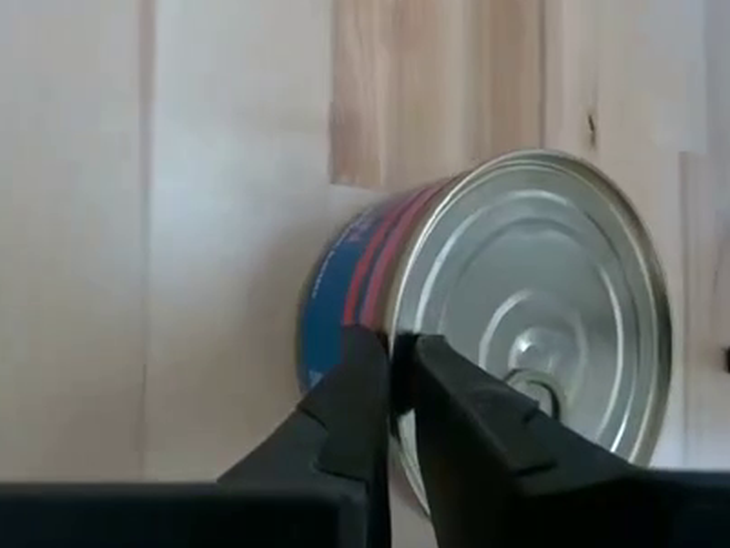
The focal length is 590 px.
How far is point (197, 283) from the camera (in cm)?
12.6
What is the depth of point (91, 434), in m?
0.115
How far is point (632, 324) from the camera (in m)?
0.136
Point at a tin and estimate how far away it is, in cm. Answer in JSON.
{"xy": [501, 261], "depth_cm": 12.1}
